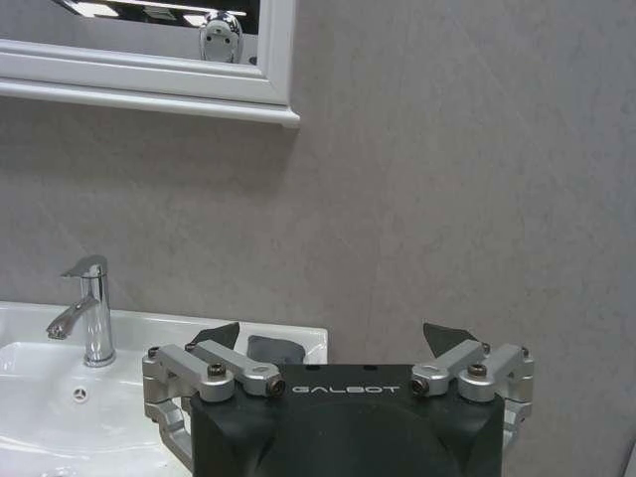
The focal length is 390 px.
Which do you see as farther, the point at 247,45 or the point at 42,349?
the point at 42,349

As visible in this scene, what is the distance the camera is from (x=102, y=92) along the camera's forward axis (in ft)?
1.78

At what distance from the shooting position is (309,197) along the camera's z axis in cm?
69.7

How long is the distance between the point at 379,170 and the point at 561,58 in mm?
361

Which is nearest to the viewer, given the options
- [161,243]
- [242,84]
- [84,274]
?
[242,84]

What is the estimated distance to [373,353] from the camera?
76.9 cm

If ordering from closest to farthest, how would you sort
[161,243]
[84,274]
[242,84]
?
[242,84] → [84,274] → [161,243]

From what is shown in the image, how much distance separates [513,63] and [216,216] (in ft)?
1.90

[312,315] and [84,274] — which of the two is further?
[312,315]

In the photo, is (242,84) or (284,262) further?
(284,262)

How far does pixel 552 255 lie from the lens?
0.73 m

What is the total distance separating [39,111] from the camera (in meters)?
0.66

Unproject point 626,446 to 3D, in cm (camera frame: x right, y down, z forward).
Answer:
(67.5, 43.7, 82.1)

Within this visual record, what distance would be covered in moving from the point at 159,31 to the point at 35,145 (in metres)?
0.30

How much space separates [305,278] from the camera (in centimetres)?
73.1

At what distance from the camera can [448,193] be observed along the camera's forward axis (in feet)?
2.29

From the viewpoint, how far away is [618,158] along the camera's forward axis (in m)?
0.69

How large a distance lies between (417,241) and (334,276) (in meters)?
0.17

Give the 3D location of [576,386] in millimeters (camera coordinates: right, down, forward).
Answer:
(549, 297, 790)

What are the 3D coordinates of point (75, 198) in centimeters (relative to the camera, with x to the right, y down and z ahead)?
(-42.3, -8.0, 68.9)

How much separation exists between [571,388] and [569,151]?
483mm

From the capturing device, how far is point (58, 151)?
0.67 metres

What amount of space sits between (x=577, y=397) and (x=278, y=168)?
2.531 ft
